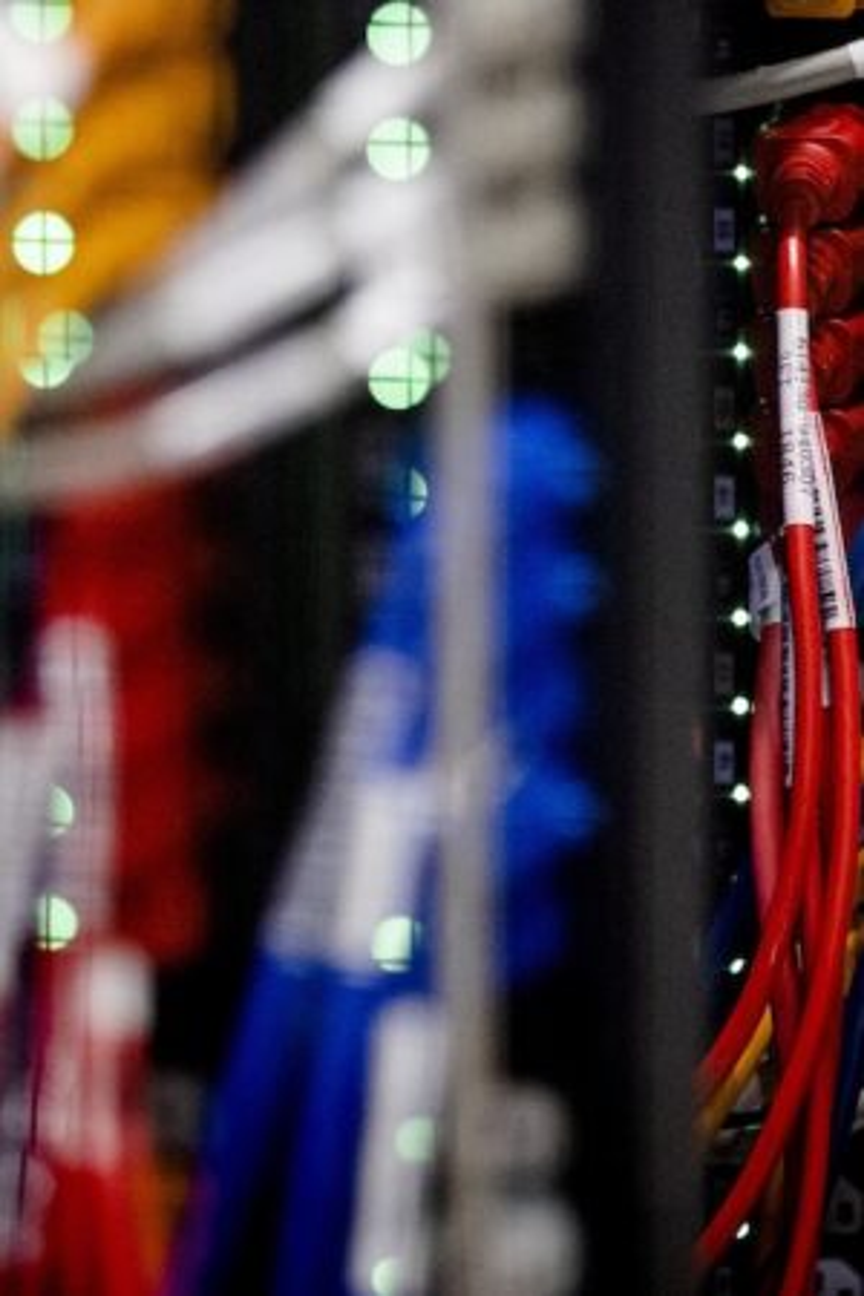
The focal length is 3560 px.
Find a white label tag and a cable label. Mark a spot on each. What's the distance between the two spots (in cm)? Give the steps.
White label tag: at (341, 804), depth ≈ 41.5 cm
Cable label: at (796, 416), depth ≈ 66.3 cm
Gap across the image ≈ 10.0 cm
Depth gap = 66.3 - 41.5 = 24.8 cm
Distance = √(gap across the image² + depth gap²) = √(10.0² + 24.8²) = 26.7 cm
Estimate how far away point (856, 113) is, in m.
0.689
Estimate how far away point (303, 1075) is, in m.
0.415
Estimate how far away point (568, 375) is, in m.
0.413
